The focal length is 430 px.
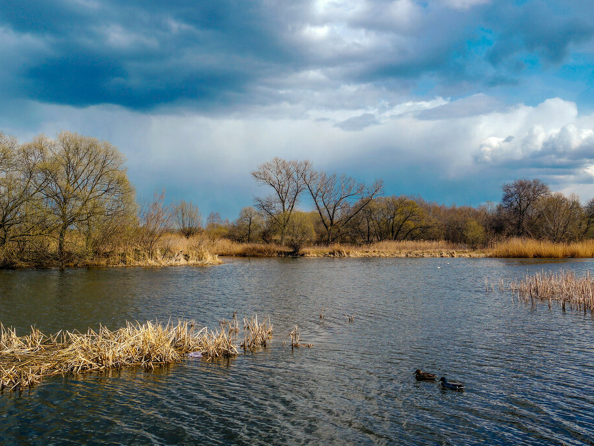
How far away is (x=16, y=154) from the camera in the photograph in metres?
32.5

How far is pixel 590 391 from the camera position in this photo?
7242mm

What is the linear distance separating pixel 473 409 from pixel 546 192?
64.3 m

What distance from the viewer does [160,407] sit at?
709 centimetres

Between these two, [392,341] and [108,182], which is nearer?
[392,341]

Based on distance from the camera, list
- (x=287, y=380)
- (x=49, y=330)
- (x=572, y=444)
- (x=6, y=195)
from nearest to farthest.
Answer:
(x=572, y=444) → (x=287, y=380) → (x=49, y=330) → (x=6, y=195)

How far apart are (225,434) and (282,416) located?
3.10ft

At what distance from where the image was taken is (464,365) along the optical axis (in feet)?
29.4

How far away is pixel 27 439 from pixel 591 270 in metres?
31.0

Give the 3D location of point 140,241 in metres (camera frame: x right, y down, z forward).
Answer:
(-13.34, 1.64, 37.72)

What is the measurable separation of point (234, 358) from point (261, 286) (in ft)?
43.7

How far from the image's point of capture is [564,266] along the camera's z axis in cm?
3155

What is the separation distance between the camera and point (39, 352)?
376 inches

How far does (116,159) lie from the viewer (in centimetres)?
3678

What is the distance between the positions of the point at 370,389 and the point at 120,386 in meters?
4.61

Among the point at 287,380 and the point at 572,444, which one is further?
the point at 287,380

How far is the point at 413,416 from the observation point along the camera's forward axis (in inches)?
258

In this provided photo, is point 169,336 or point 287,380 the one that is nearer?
point 287,380

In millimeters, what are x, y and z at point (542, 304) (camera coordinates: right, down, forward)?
(9892, 3297, 16469)

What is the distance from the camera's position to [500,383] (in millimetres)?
7827

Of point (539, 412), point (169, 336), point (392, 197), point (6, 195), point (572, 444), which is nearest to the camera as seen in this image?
point (572, 444)

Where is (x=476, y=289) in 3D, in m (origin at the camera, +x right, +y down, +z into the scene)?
(8.98, 3.31, 20.67)

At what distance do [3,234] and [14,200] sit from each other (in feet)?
8.82
